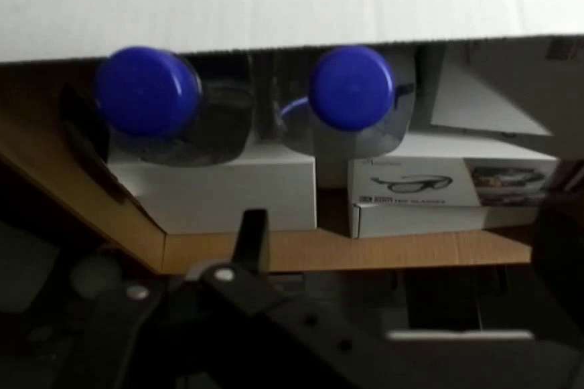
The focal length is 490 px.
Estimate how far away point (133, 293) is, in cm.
10.5
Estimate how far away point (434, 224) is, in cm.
45.1
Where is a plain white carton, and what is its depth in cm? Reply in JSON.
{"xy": [194, 199], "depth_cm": 39.3}
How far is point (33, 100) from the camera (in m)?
0.27
